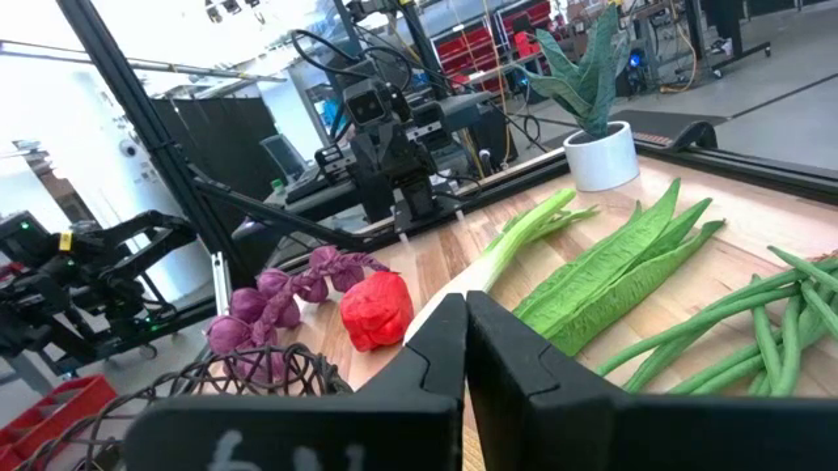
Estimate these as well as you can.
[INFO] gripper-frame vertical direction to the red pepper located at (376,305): Down
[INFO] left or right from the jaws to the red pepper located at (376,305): Left
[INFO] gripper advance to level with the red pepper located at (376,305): 29.8 cm
